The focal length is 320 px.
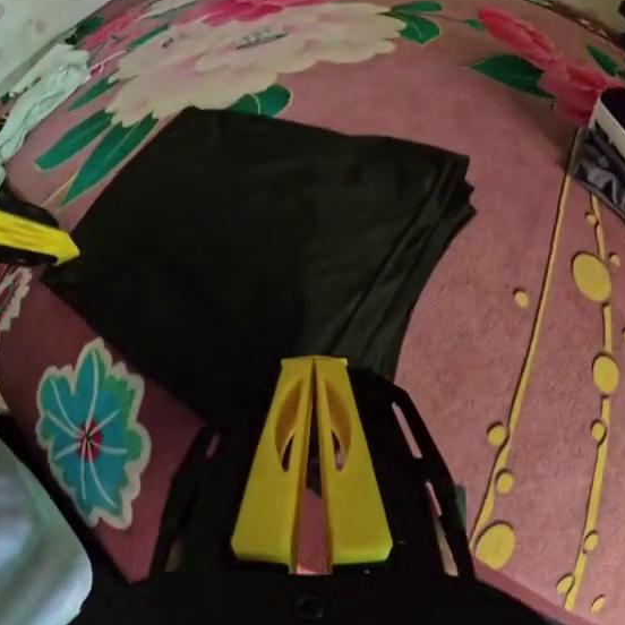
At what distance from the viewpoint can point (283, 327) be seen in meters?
0.29

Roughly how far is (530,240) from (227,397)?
35.9cm

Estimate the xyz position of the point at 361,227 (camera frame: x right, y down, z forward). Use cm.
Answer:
(5.0, -8.9, 32.2)

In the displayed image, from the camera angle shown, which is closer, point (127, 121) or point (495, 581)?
point (495, 581)

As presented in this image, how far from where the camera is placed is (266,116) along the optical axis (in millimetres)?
435

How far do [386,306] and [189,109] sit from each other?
1.620 feet

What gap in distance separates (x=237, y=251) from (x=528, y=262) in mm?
310

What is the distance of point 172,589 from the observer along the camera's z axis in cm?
3.8

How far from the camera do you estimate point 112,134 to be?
0.51 m

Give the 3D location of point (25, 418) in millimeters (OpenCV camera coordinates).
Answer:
(-392, 126, 305)

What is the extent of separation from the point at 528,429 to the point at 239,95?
0.62 meters

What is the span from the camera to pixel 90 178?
0.45 metres

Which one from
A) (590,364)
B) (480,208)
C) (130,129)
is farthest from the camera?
(130,129)

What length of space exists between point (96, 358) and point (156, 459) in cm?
14.4

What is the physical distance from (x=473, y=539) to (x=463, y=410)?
11.3cm

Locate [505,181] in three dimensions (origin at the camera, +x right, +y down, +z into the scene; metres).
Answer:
(0.239, -0.171, 0.343)

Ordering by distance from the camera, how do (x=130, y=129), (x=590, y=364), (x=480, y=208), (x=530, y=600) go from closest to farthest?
(x=530, y=600) < (x=590, y=364) < (x=480, y=208) < (x=130, y=129)

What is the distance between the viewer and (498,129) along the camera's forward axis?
38.8cm

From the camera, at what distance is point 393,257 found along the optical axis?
30.3 cm

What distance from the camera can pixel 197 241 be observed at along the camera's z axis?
13.53 inches

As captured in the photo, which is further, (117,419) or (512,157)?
(512,157)

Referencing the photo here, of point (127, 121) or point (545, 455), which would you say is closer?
point (545, 455)

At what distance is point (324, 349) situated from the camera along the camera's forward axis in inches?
10.76
